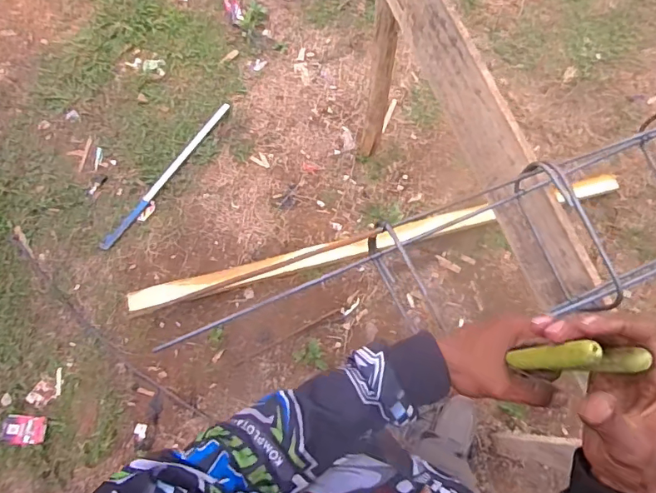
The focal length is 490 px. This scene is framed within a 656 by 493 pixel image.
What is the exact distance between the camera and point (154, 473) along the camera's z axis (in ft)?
1.120

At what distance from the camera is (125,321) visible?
137.8 cm

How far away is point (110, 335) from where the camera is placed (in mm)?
1382

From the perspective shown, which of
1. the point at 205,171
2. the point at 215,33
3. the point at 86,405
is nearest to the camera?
the point at 86,405

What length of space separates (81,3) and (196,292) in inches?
44.13

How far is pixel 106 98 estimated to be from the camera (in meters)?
1.638

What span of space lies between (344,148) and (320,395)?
1.285 metres

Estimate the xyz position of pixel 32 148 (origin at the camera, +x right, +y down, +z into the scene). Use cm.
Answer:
(-93.5, -31.0, 156.5)

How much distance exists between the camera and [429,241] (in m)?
1.528

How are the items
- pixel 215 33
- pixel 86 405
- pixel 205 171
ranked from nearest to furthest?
1. pixel 86 405
2. pixel 205 171
3. pixel 215 33

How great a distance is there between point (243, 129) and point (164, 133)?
25.4 centimetres

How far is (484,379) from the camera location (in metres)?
0.398

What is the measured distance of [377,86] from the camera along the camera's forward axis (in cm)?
123.0

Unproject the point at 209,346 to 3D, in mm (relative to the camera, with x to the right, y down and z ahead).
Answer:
(-333, 279, 1377)

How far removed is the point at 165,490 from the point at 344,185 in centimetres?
128.7

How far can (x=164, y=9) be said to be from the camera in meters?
1.740

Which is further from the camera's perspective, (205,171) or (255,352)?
(205,171)

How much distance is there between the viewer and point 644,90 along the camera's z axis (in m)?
1.708

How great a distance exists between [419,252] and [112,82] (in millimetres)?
1161

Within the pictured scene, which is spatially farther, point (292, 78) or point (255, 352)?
point (292, 78)

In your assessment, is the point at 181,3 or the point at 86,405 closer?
the point at 86,405

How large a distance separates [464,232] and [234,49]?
1013 millimetres

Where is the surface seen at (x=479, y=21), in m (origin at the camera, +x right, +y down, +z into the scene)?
(0.538, -0.796, 1.748)
